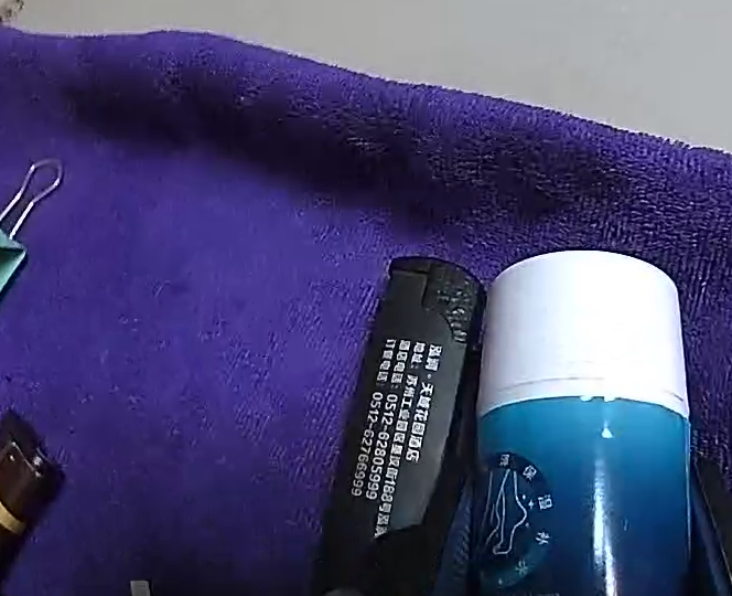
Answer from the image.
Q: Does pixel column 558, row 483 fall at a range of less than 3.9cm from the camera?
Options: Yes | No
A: No
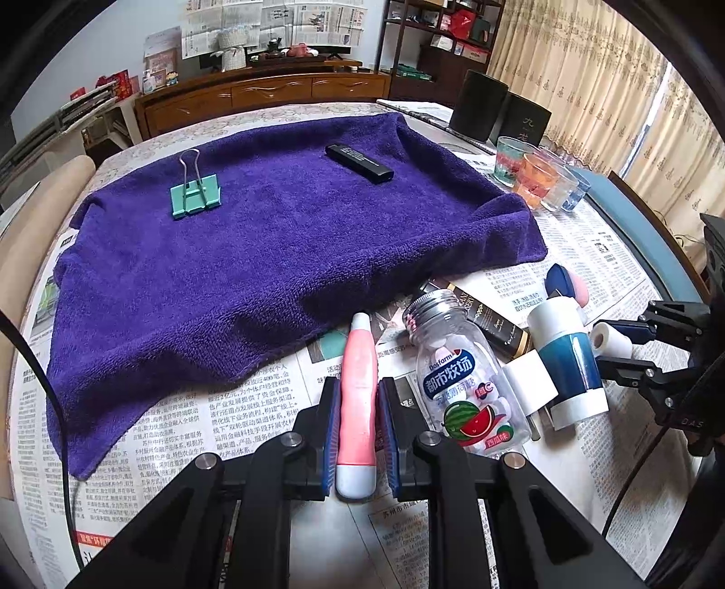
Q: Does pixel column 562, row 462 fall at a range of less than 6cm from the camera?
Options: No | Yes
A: No
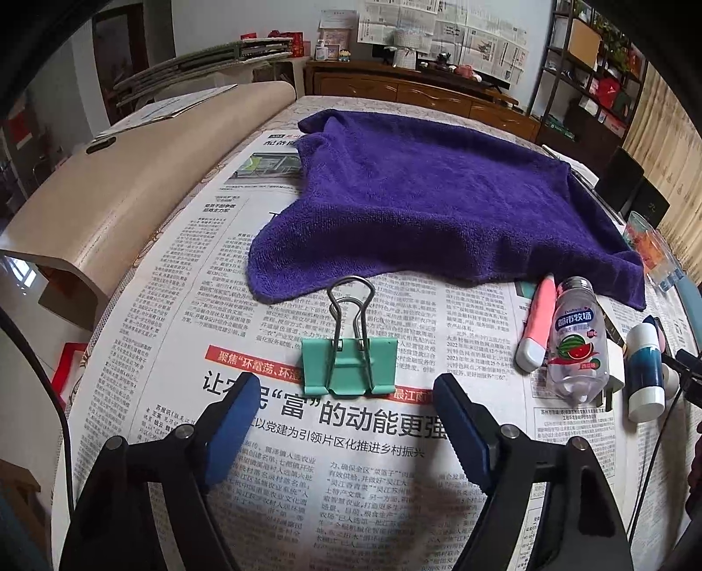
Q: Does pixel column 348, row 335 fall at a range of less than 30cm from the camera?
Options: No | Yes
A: Yes
